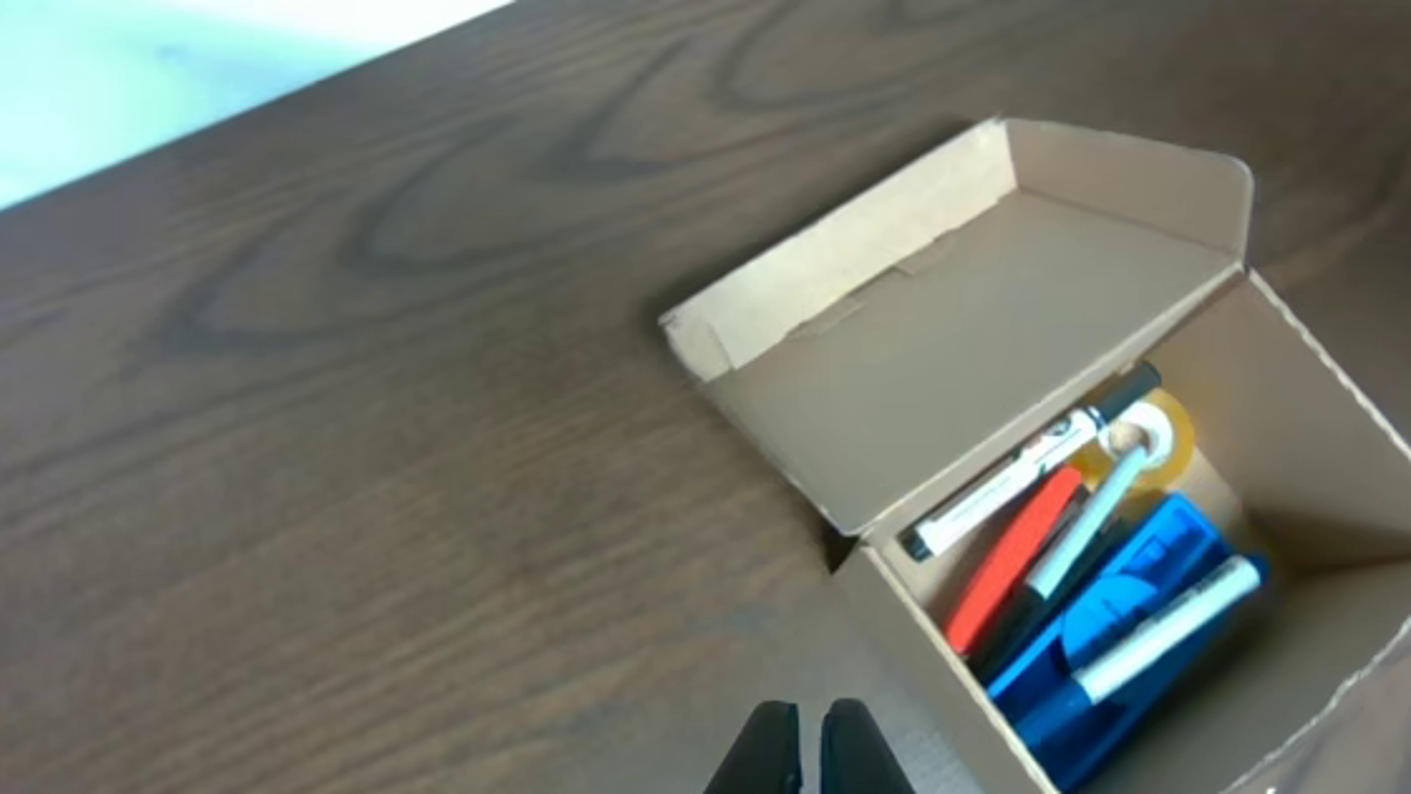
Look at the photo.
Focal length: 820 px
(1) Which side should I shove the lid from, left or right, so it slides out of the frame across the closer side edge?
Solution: left
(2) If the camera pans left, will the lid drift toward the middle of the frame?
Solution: no
